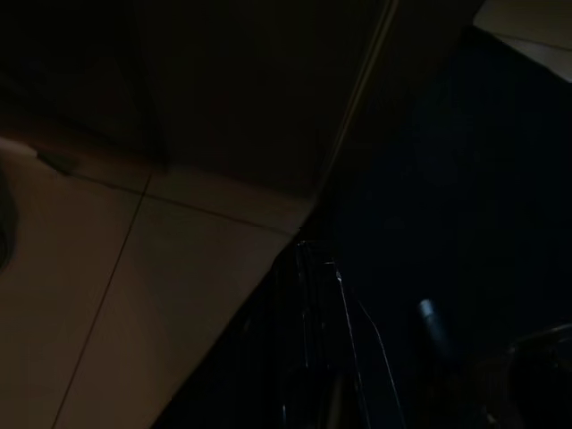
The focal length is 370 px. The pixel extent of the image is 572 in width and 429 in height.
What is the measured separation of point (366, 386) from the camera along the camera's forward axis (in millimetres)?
64

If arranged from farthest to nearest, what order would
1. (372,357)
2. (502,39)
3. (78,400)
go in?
1. (502,39)
2. (78,400)
3. (372,357)

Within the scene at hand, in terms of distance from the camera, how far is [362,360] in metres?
0.068

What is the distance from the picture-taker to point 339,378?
64 millimetres

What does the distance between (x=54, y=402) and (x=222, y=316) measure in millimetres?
326

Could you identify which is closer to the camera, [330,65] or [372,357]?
[372,357]

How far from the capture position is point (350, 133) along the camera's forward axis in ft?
1.452

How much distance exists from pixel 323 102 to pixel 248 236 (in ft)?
1.283

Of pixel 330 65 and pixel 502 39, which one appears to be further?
pixel 502 39

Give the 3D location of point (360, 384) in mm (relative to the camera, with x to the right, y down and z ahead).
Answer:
(13, 30, 64)

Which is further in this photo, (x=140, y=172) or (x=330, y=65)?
(x=140, y=172)

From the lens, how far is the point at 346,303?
0.079m

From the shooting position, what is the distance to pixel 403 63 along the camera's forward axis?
1.022 ft

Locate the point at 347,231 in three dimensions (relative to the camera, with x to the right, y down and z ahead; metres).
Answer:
(0.115, 0.034, 0.730)

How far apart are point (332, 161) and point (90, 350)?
559 mm

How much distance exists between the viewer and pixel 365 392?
0.064m

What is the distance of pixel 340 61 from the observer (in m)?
0.334

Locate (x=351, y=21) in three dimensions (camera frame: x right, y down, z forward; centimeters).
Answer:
(4.9, -15.5, 28.7)

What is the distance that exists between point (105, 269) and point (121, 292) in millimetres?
59

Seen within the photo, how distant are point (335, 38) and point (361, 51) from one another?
2.5cm

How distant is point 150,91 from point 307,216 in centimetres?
38.8

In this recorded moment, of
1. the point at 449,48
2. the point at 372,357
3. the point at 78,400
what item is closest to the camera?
the point at 372,357

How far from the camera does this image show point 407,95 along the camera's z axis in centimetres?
35.1
